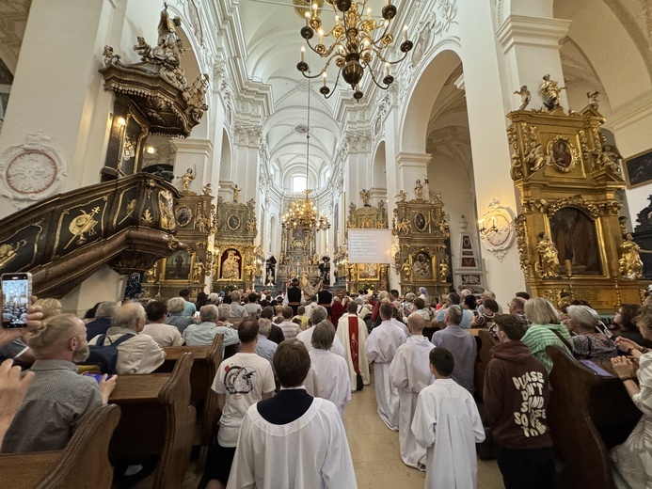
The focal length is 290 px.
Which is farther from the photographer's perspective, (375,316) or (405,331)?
(375,316)

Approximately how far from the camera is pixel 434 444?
1.92 meters

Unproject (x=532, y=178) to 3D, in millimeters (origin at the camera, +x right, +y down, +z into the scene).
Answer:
(3389, -1086, 4801)

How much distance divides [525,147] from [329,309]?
4.96 metres

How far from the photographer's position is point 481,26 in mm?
6090

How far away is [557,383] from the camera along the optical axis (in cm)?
205

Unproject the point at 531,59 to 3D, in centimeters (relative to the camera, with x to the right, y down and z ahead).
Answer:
(376, -339, 537)

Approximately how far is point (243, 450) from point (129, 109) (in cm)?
554

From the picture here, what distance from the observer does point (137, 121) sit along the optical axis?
517 cm

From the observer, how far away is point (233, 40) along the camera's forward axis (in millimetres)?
11906

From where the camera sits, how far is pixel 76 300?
12.9ft

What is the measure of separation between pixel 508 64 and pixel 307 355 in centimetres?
667

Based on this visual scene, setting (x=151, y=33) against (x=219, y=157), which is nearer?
(x=151, y=33)

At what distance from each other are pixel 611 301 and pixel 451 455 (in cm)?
463

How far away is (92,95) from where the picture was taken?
168 inches

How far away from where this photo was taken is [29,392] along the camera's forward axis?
3.96 ft

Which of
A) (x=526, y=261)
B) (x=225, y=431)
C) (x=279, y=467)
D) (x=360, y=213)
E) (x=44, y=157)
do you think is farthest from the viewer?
(x=360, y=213)

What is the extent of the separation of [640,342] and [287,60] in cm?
1915

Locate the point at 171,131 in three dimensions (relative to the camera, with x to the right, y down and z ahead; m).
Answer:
(-2.99, -2.20, 5.69)

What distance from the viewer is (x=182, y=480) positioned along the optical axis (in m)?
1.75

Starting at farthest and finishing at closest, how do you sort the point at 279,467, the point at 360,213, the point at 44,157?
1. the point at 360,213
2. the point at 44,157
3. the point at 279,467

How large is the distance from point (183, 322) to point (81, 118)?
319cm

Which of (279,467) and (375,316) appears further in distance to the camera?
(375,316)
